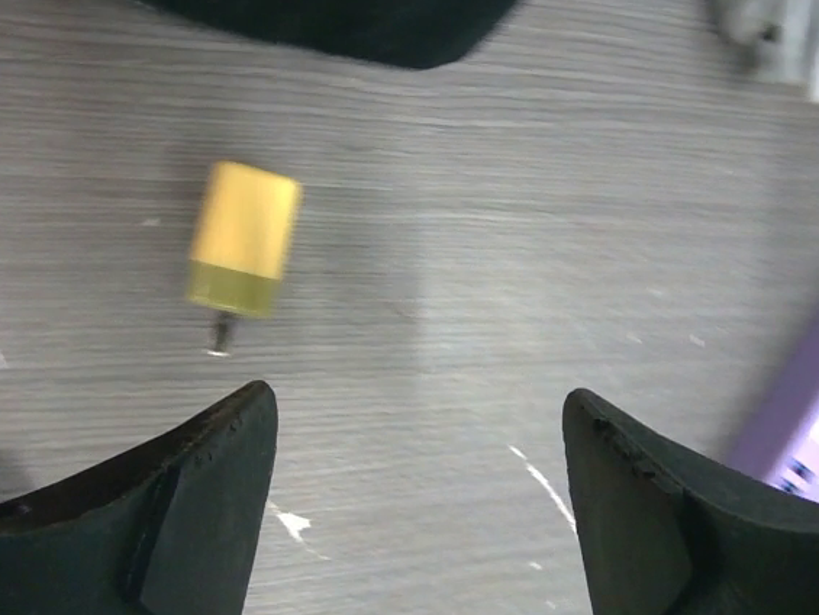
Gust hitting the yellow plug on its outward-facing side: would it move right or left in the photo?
right
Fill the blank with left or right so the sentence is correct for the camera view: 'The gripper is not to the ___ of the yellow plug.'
left
